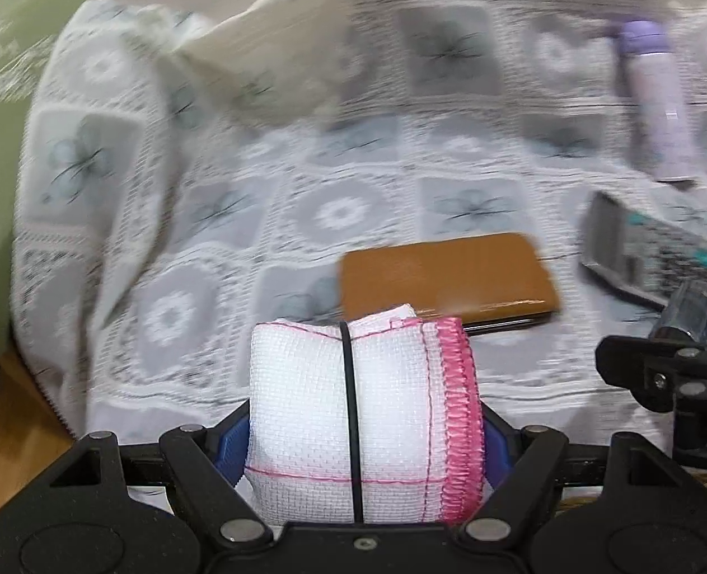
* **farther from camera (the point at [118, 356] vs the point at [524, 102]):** point at [524, 102]
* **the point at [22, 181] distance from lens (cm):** 23.4
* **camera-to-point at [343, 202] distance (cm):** 38.9
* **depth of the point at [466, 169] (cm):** 41.2
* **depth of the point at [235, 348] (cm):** 27.8
